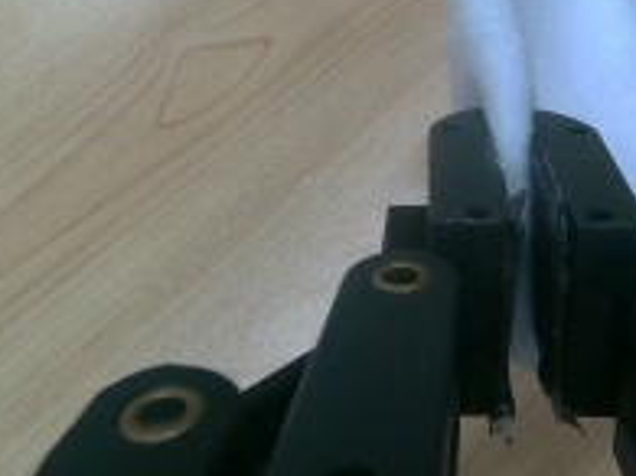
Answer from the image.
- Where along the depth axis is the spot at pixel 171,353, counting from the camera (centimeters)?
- Approx. 14.4 cm
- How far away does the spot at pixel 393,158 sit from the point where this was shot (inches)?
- Approx. 5.9 in
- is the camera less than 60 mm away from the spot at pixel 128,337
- No
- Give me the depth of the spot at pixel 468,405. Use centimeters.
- Approx. 8.7 cm
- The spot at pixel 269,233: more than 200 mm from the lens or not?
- No
